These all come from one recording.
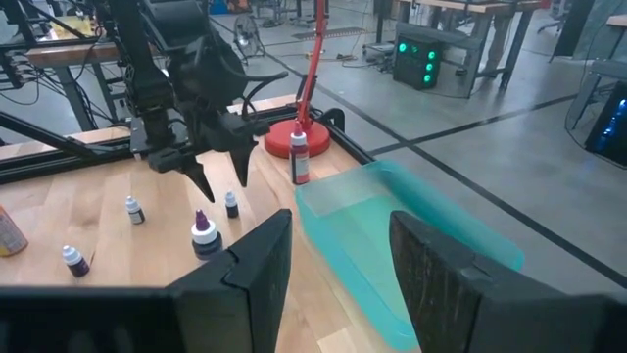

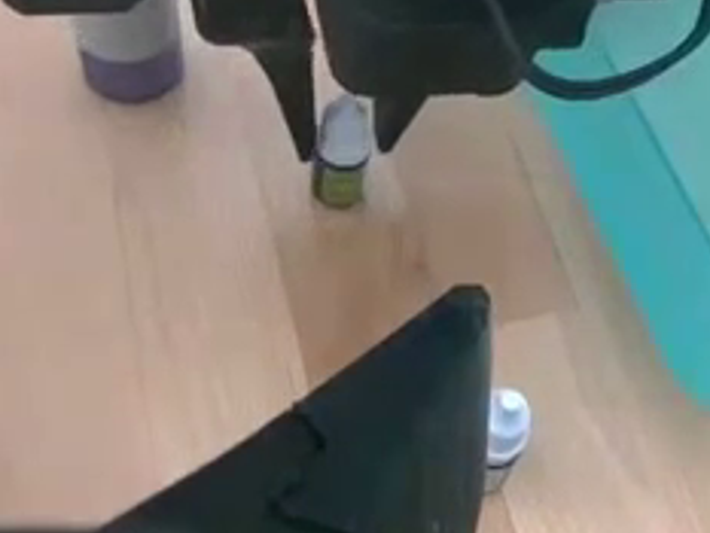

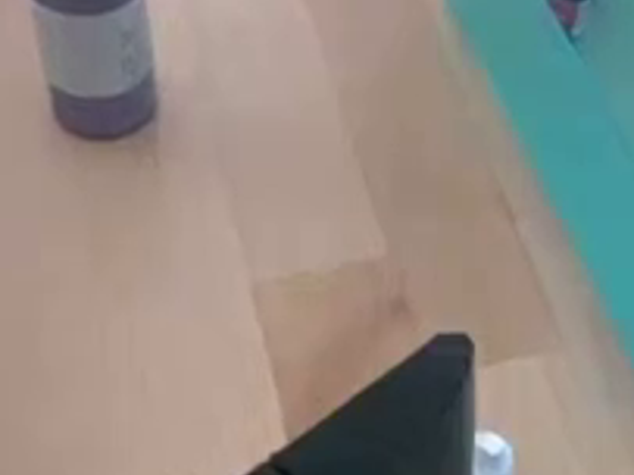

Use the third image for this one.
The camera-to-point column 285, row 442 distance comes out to 0.31 meters.
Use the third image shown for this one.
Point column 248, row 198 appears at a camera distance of 0.36 meters.
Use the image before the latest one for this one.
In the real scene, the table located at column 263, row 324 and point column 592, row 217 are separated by 0.12 meters, point to point.
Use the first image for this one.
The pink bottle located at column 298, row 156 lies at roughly 0.56 meters from the camera.
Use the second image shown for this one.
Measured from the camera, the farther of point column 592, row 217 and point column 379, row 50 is point column 592, row 217.
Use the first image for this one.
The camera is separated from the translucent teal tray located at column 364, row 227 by 0.50 meters.
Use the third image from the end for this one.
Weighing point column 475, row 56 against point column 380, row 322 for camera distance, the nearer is point column 380, row 322.
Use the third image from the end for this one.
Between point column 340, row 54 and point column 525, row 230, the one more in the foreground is point column 525, row 230.
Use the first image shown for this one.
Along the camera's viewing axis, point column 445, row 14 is 3.28 meters out.
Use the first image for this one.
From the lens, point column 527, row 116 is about 2.77 meters away.
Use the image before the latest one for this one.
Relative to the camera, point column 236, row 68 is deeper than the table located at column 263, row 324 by 0.05 meters.
